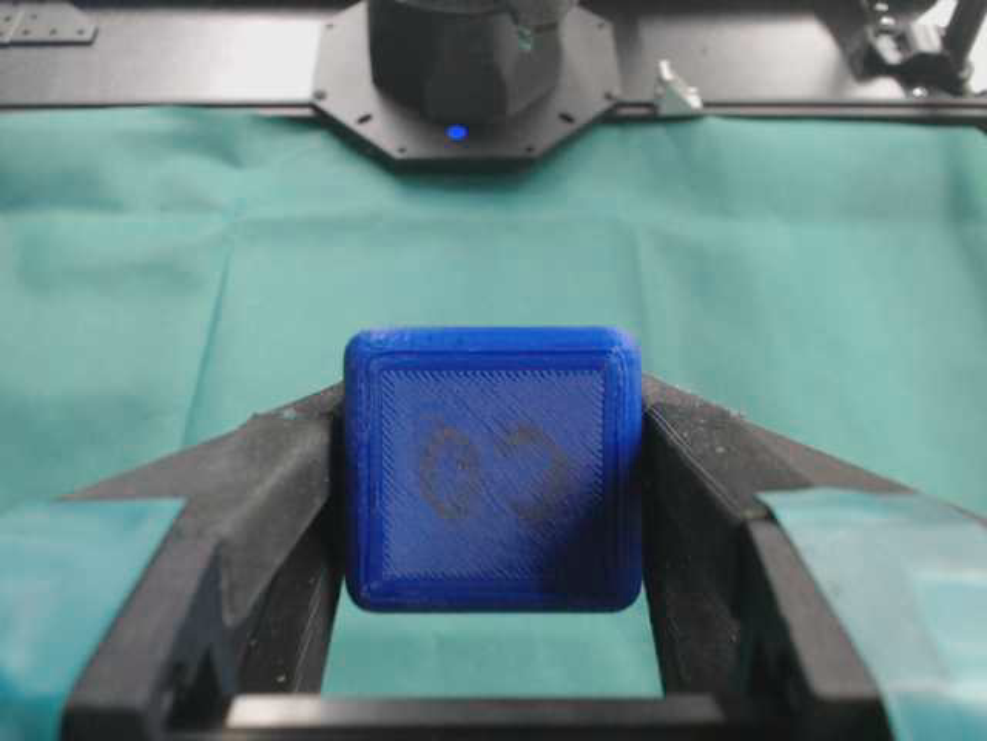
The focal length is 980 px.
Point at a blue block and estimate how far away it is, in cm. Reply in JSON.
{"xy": [495, 439], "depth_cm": 13.9}
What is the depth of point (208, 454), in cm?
11.9
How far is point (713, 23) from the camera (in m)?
0.70
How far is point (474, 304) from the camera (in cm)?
53.0
